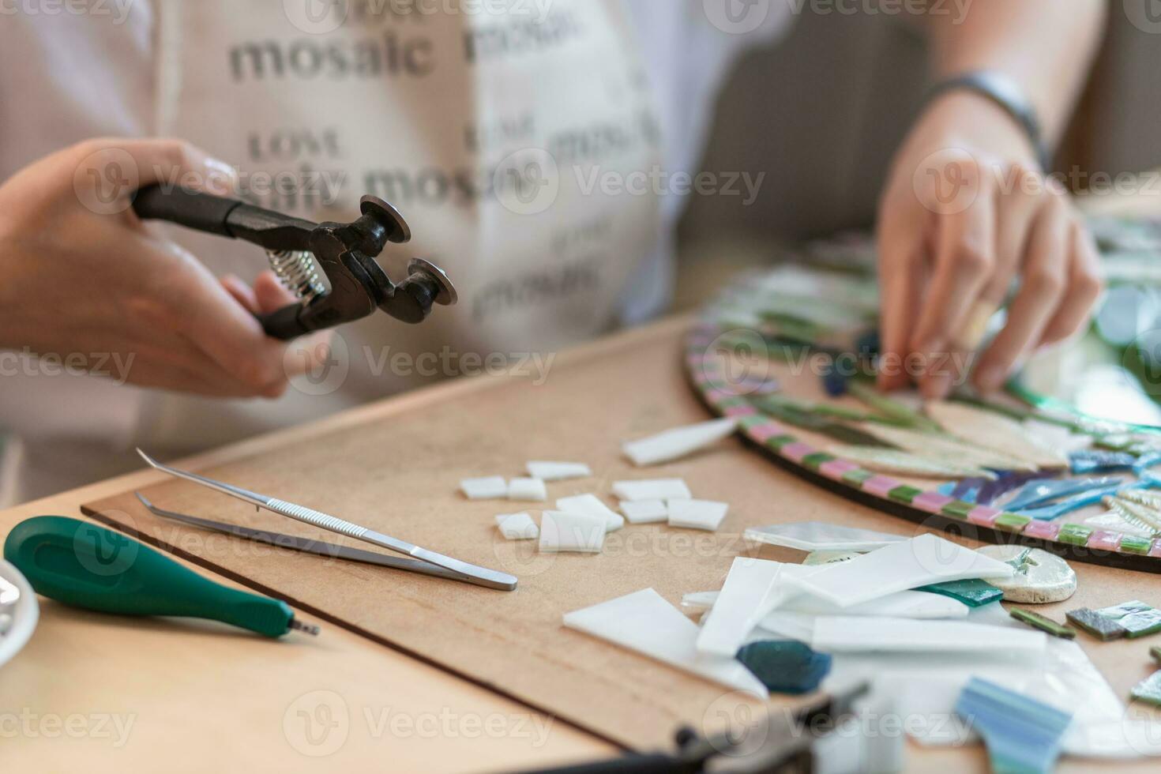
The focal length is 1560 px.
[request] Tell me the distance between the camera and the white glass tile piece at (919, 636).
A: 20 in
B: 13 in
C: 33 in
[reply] A
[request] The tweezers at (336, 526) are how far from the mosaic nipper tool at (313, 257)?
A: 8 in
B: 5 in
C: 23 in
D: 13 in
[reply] B
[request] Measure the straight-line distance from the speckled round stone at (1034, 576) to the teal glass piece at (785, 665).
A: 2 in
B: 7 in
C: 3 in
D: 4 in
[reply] D
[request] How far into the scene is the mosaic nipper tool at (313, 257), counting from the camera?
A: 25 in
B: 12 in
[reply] A
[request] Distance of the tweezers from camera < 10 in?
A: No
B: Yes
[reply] A
